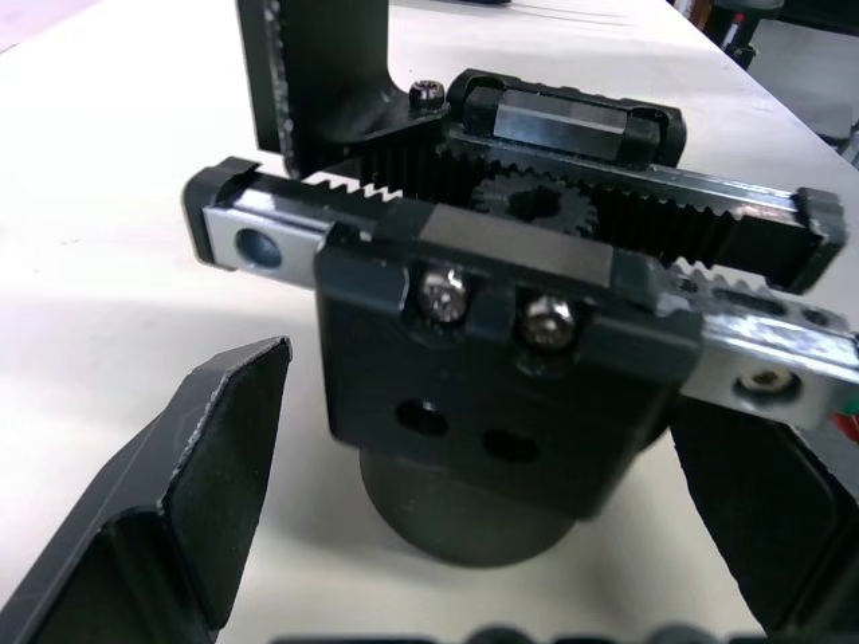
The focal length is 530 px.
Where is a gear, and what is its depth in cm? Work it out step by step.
Pixel: (544, 201)
Edge pixels: (478, 185), (597, 215)
Size in the image = sqrt((597 - 478)^2 + (215 - 185)^2) = 123 px
Actual size ≈ 1.6 cm
Depth = focal length * actual size / size in the image = 530 * 1.6 / 123 = 6.9 cm
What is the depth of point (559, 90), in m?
0.079
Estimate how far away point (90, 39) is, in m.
0.262
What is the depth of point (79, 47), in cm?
25.2
